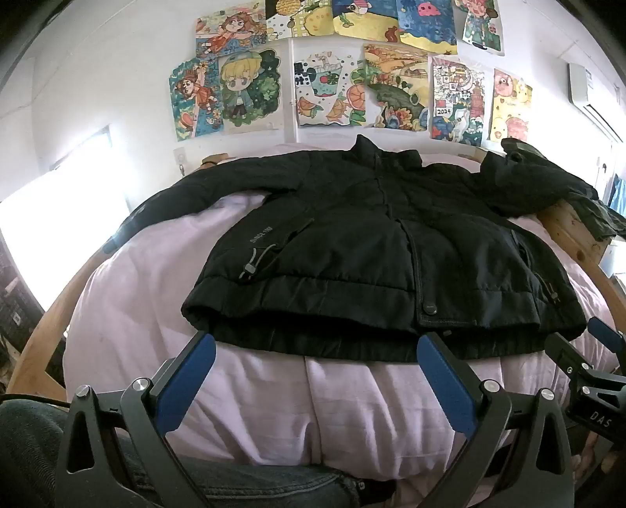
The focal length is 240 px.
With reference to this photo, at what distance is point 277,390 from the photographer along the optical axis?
0.18 m

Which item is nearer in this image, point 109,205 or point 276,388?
point 276,388

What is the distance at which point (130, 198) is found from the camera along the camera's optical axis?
46.26 inches

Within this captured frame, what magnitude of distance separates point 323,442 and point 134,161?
1.58 m

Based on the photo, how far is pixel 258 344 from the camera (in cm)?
19.8

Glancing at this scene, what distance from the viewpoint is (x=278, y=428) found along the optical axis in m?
0.16

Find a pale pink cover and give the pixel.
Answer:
(157, 297)

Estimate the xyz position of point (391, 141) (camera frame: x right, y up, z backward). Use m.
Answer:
(0.300, 0.481, -0.818)

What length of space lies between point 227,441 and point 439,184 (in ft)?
1.94

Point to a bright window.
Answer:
(59,219)

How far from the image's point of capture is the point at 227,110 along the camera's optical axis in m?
0.84

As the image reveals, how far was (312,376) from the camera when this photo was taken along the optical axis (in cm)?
18.0

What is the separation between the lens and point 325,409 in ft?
0.53

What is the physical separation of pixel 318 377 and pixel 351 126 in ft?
2.96

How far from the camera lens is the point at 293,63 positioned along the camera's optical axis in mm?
697

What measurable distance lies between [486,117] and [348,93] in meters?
0.57

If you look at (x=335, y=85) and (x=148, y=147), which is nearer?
(x=335, y=85)

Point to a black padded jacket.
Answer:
[364,242]

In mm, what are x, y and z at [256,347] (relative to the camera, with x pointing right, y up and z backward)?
(-50, -72, -197)

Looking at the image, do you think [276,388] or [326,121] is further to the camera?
[326,121]
